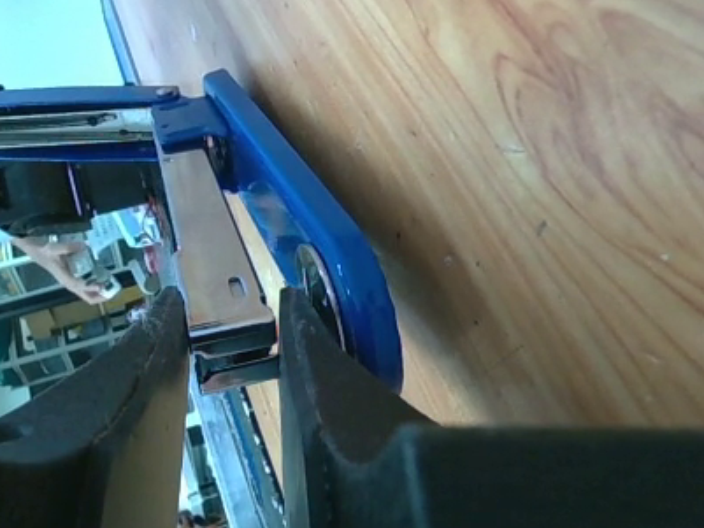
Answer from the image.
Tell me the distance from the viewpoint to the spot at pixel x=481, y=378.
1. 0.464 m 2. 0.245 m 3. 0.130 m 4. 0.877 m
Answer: 3
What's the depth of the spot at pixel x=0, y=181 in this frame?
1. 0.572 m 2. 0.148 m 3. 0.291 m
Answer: 1
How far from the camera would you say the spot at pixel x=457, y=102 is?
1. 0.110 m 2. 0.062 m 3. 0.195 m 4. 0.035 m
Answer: 1
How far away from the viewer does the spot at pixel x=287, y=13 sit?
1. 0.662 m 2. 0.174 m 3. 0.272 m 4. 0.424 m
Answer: 2
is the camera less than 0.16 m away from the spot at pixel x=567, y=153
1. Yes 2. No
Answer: 1
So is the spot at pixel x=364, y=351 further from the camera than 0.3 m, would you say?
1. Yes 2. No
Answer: 2
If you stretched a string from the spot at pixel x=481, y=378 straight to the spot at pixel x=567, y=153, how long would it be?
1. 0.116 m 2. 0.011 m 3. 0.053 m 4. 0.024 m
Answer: 3
